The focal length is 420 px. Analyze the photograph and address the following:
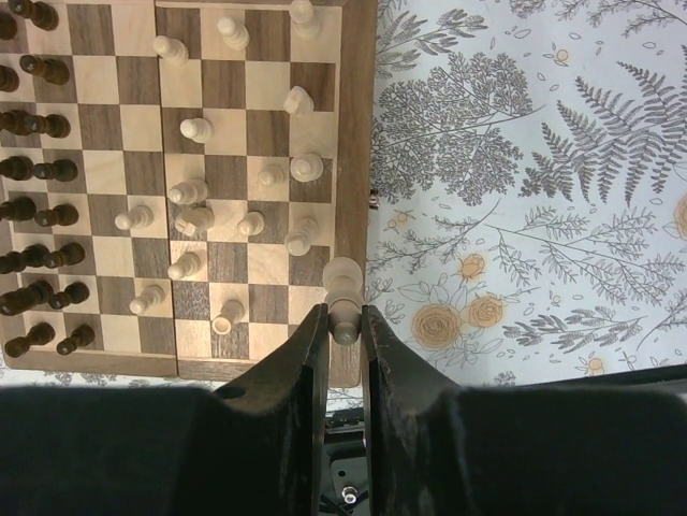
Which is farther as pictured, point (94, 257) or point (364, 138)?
point (94, 257)

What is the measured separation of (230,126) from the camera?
0.939 ft

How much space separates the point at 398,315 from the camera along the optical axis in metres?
0.341

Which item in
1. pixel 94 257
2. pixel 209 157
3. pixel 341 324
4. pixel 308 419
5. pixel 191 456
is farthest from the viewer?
pixel 94 257

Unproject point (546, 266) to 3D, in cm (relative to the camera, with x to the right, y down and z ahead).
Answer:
(15.6, 0.3, 32.7)

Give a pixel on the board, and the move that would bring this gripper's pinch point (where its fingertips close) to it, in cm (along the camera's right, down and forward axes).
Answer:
(354, 129), offset (0.6, -10.9, 13.6)

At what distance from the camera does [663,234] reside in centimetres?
31.8

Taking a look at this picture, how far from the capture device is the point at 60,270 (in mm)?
315

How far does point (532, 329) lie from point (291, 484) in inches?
12.58

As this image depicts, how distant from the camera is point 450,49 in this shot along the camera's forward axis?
0.963 ft

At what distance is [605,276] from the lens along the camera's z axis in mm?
328

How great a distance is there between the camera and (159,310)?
319 millimetres

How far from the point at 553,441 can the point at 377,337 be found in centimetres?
7.9

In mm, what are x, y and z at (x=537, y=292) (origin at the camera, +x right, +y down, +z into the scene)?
(151, 24, 333)

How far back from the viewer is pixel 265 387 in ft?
0.255

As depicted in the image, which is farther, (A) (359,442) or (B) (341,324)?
(A) (359,442)

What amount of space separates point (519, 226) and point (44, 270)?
14.30 inches

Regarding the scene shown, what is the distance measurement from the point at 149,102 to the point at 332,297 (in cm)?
22.0
